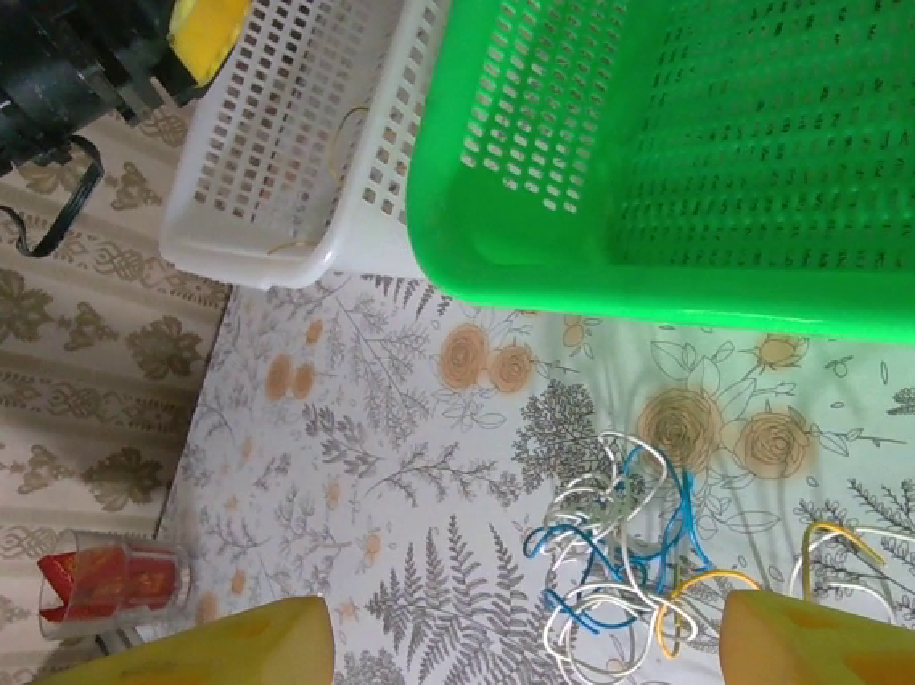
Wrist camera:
What vertical correction in the tool frame aligns the tool tip with the green basket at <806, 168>?
1. 4 centimeters down 2. 4 centimeters up
Answer: 2
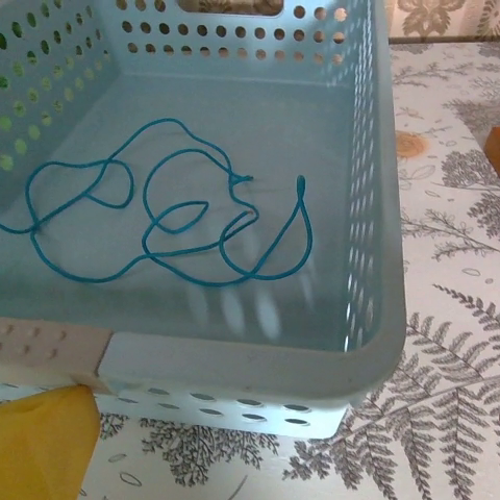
What vertical correction in the tool frame aligns the tool tip with the blue basket at <288, 89>?
1. 5 centimeters down 2. 5 centimeters up
Answer: 2
